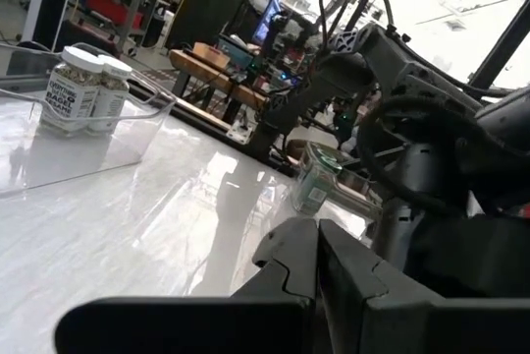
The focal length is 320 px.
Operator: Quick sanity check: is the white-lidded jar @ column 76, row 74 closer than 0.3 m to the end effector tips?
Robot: no
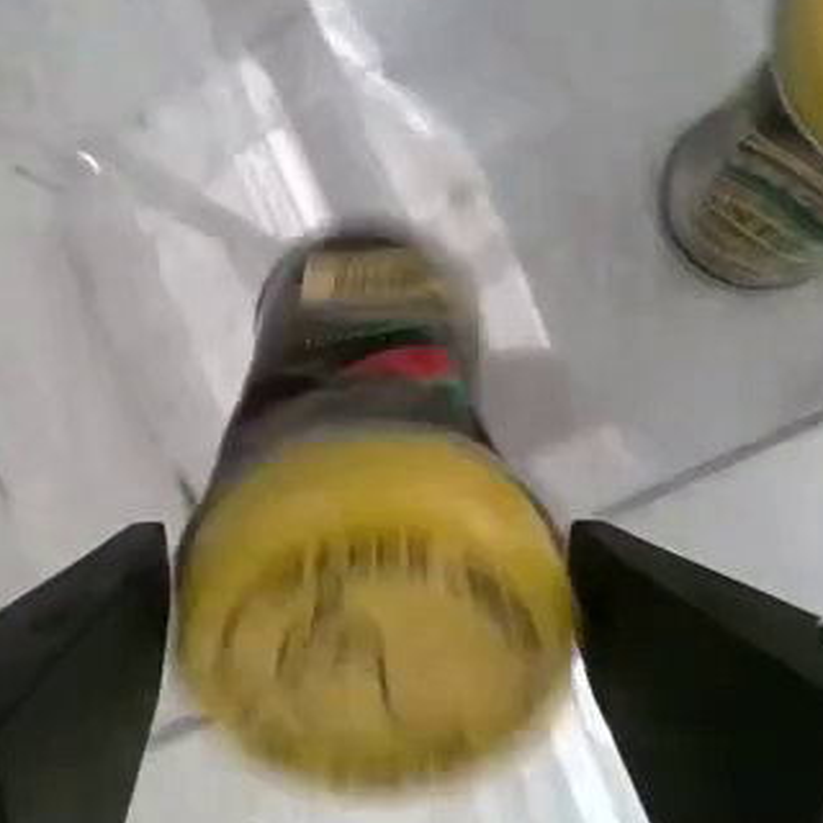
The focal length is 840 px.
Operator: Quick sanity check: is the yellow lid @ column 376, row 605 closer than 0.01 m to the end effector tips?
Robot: no
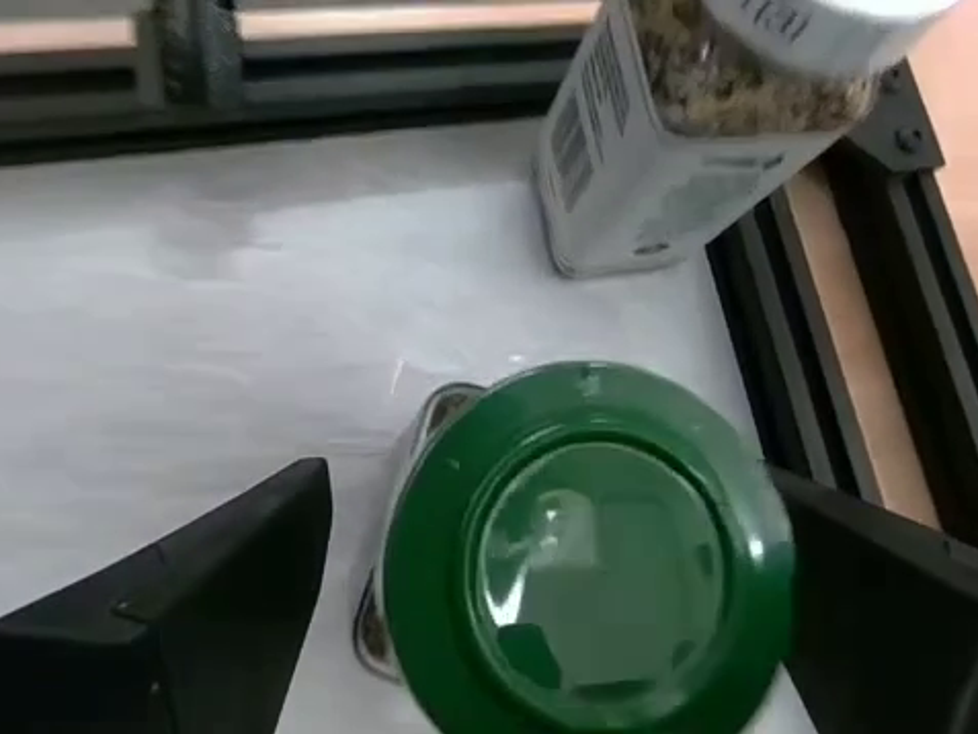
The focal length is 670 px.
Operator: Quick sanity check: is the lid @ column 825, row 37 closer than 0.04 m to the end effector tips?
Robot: no
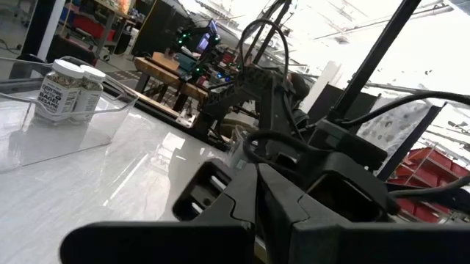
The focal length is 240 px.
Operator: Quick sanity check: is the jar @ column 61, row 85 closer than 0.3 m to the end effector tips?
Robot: no
